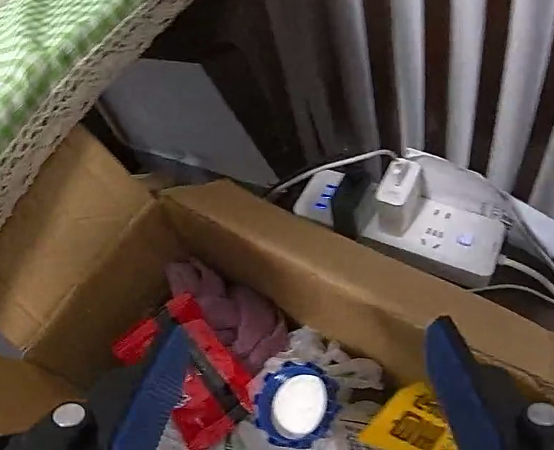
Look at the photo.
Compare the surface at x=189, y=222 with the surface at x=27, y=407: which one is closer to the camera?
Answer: The surface at x=27, y=407.
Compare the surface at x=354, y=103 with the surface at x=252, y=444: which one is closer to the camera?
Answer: The surface at x=252, y=444.
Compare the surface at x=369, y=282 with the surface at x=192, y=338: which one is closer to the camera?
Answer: The surface at x=369, y=282.
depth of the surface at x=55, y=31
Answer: 268 millimeters.
